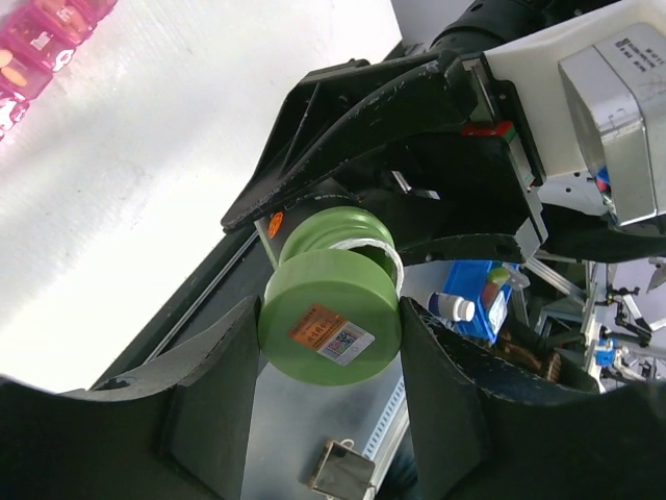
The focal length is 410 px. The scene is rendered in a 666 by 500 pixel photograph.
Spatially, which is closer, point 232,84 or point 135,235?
point 135,235

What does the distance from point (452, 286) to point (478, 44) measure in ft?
2.46

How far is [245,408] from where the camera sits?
120 mm

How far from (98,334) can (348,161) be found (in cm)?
32.1

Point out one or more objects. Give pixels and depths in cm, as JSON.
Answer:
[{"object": "pink containers", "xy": [47, 42], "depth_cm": 29.8}, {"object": "green cap", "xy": [331, 321], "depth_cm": 13.6}]

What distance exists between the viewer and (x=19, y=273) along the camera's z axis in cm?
31.9

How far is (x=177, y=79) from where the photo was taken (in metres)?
0.40

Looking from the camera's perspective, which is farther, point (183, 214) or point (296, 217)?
point (183, 214)

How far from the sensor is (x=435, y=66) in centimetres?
12.7

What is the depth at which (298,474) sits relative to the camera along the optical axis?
1.989ft

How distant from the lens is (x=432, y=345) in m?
0.10

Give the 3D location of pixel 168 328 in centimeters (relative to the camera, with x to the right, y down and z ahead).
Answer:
(-17.5, 7.5, 42.5)

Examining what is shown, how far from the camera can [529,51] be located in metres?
0.13

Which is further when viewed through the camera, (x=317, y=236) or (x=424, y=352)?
(x=317, y=236)

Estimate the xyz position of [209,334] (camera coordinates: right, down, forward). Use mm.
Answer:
(-32, 20, 105)

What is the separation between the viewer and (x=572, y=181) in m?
0.43

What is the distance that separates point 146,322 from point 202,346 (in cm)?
35.0

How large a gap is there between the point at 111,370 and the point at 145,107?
24.9cm
